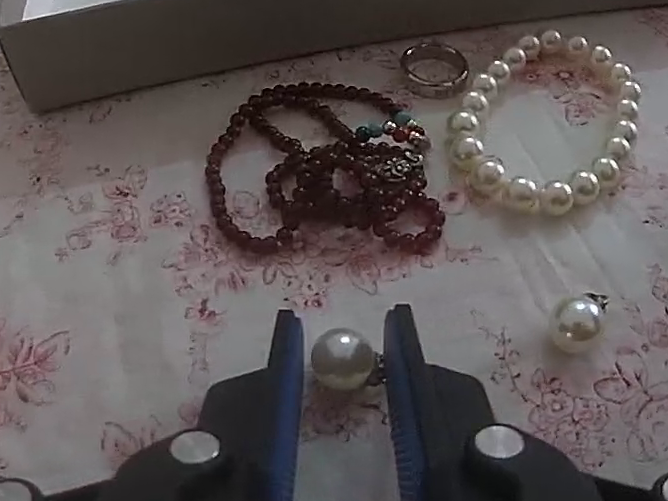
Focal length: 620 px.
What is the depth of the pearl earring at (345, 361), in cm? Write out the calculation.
Real size: about 1.3 cm
Edge pixels: (345, 328), (345, 391)
Size in pixels = 391 - 328 = 63 px
Depth = focal length * real size / size in pixels = 620 * 1.3 / 63 = 12.8 cm
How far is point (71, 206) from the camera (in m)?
0.158
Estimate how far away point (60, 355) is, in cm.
13.0
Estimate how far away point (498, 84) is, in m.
0.186
